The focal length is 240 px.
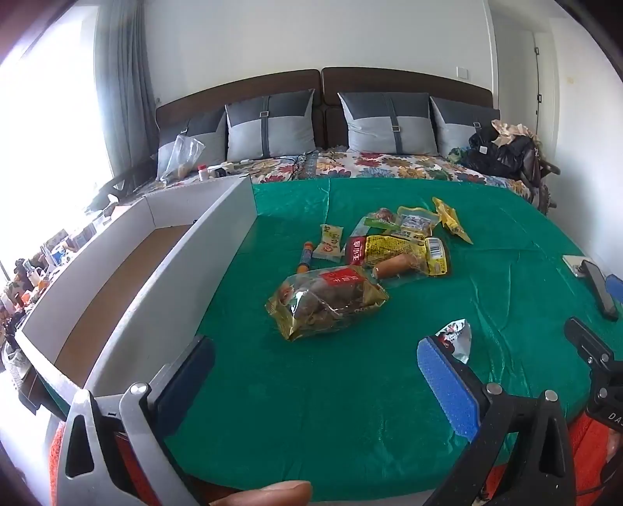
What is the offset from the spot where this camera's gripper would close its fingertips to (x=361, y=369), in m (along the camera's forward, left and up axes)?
(0.093, -0.048, -0.069)

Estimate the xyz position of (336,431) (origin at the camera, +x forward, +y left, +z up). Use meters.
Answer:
(0.175, -0.019, -0.146)

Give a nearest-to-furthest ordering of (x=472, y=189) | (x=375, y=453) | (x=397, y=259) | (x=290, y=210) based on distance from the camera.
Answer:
(x=375, y=453) < (x=397, y=259) < (x=290, y=210) < (x=472, y=189)

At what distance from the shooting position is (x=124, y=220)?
0.42 meters

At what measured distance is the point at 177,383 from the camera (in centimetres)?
7.0

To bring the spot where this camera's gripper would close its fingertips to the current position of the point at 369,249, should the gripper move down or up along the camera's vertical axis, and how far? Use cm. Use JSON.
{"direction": "up", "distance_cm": 6.0}

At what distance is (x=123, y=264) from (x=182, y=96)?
163.7 centimetres

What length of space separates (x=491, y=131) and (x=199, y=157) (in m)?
1.85

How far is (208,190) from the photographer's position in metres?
0.47

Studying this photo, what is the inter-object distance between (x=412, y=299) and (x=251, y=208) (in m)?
0.36

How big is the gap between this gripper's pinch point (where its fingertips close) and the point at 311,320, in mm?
106

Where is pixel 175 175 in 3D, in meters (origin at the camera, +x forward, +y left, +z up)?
(1.214, 0.861, 0.559)

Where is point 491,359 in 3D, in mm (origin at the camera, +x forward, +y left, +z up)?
(202, -201, -105)

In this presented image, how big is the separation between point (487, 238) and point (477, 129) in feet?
4.15

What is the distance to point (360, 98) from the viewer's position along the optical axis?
1149 mm

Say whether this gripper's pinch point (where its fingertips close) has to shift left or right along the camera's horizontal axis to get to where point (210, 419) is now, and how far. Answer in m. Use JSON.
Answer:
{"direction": "left", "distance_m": 0.103}

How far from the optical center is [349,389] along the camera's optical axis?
0.680ft

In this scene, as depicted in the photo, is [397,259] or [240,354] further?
[397,259]

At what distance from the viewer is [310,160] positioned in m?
1.14

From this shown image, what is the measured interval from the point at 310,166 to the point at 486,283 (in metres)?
0.95

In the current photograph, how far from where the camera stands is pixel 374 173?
3.038 ft

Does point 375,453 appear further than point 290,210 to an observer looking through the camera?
No

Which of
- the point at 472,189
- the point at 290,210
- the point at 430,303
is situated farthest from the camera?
the point at 472,189

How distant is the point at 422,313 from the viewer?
0.27 meters

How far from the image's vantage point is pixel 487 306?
0.26 metres

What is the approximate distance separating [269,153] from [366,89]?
2.425 feet

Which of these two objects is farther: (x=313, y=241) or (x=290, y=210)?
(x=290, y=210)
